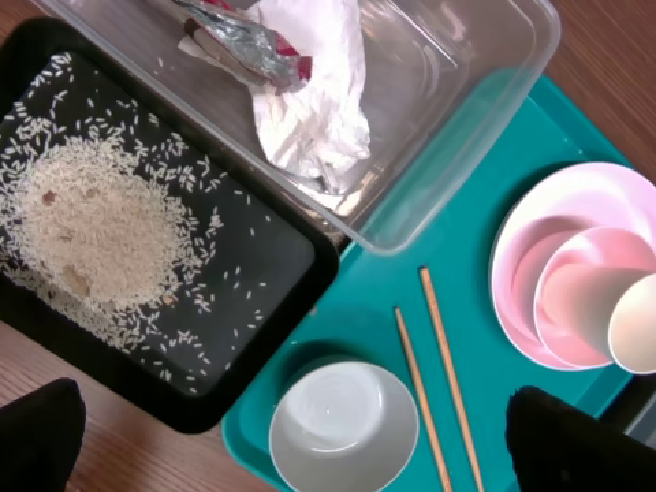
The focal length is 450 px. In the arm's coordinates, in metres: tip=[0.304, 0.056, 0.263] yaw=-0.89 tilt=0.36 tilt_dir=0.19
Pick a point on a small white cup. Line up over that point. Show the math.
Small white cup: at (629, 309)
Where the gripper would land: (237, 244)
Gap right in the picture ≈ 0.276 m
Gap up in the picture ≈ -0.038 m
Picture right, in the arm's axes = (cos(yaw), sin(yaw)) = (cos(-0.89), sin(-0.89)) = (0.629, -0.777)
Picture up, in the arm's axes = (-sin(yaw), cos(yaw)) = (0.777, 0.629)
Move = gap right × picture right + gap up × picture up = 0.276 × (0.629, -0.777) + (-0.038) × (0.777, 0.629) = (0.144, -0.238) m
New position = tip + move = (0.304, 0.056) + (0.144, -0.238) = (0.448, -0.182) m
Distance to move = √(0.144² + (-0.238)²) = 0.278 m
Lined up before the move (within 0.02 m)? 0.278 ≥ 0.02, so no
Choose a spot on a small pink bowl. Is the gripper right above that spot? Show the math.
Small pink bowl: at (611, 246)
Where the gripper would land: (237, 244)
Gap right in the picture ≈ 0.306 m
Gap up in the picture ≈ 0.000 m
Picture right, in the arm's axes = (cos(yaw), sin(yaw)) = (cos(-0.89), sin(-0.89)) = (0.629, -0.777)
Picture up, in the arm's axes = (-sin(yaw), cos(yaw)) = (0.777, 0.629)
Move = gap right × picture right + gap up × picture up = 0.306 × (0.629, -0.777) + 0.000 × (0.777, 0.629) = (0.192, -0.238) m
New position = tip + move = (0.304, 0.056) + (0.192, -0.238) = (0.496, -0.182) m
Distance to move = √(0.192² + (-0.238)²) = 0.306 m
Lined up (within 0.02 m)? 0.306 ≥ 0.02, so no
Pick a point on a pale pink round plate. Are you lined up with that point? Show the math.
Pale pink round plate: at (595, 196)
Where the gripper would land: (237, 244)
Gap right in the picture ≈ 0.314 m
Gap up in the picture ≈ 0.042 m
Picture right, in the arm's axes = (cos(yaw), sin(yaw)) = (cos(-0.89), sin(-0.89)) = (0.629, -0.777)
Picture up, in the arm's axes = (-sin(yaw), cos(yaw)) = (0.777, 0.629)
Move = gap right × picture right + gap up × picture up = 0.314 × (0.629, -0.777) + 0.042 × (0.777, 0.629) = (0.230, -0.218) m
New position = tip + move = (0.304, 0.056) + (0.230, -0.218) = (0.534, -0.162) m
Distance to move = √(0.230² + (-0.218)²) = 0.317 m
Lined up (within 0.02 m)? 0.317 ≥ 0.02, so no
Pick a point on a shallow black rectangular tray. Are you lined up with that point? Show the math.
Shallow black rectangular tray: at (43, 38)
Where the gripper would land: (237, 244)
Gap right in the picture ≈ -0.136 m
Gap up in the picture ≈ 0.148 m
Picture right, in the arm's axes = (cos(yaw), sin(yaw)) = (cos(-0.89), sin(-0.89)) = (0.629, -0.777)
Picture up, in the arm's axes = (-sin(yaw), cos(yaw)) = (0.777, 0.629)
Move = gap right × picture right + gap up × picture up = -0.136 × (0.629, -0.777) + 0.148 × (0.777, 0.629) = (0.029, 0.199) m
New position = tip + move = (0.304, 0.056) + (0.029, 0.199) = (0.333, 0.255) m
Distance to move = √(0.029² + 0.199²) = 0.201 m
Lined up (within 0.02 m)? 0.201 ≥ 0.02, so no
